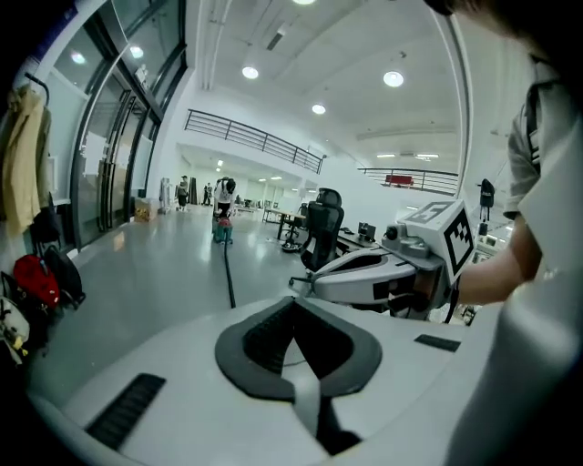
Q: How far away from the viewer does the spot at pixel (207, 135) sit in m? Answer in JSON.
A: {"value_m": 3.94}
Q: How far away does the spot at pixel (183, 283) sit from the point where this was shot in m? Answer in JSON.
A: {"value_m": 1.19}
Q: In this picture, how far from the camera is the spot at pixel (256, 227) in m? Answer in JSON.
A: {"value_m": 4.76}
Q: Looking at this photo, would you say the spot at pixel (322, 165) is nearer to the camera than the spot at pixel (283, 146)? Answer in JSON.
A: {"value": false}
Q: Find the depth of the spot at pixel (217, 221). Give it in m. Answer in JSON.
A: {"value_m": 2.68}
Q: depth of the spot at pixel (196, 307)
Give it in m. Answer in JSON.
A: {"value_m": 0.98}
